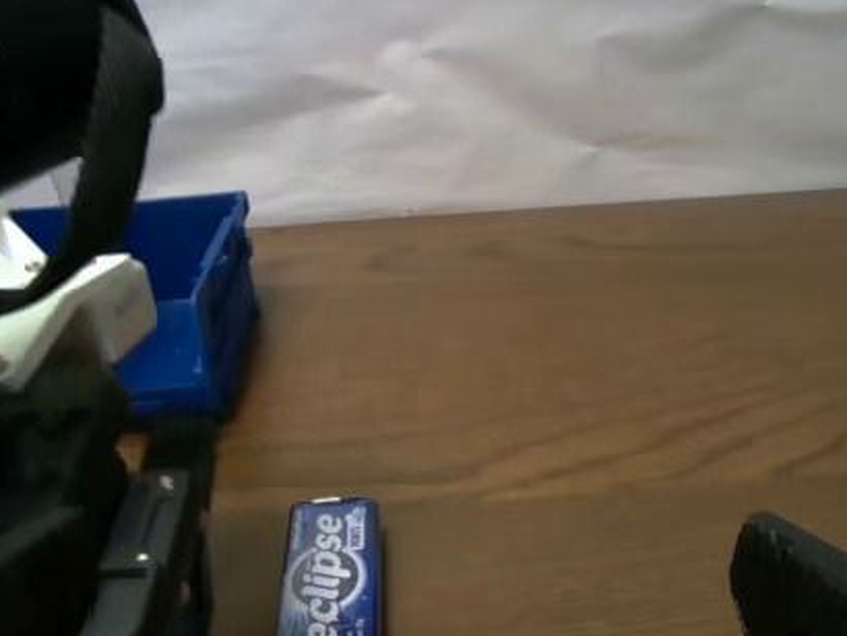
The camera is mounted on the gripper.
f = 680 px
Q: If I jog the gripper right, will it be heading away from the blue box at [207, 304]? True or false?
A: True
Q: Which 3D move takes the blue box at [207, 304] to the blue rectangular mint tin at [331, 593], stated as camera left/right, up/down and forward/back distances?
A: 8.0 cm right, 11.1 cm down, 10.6 cm back
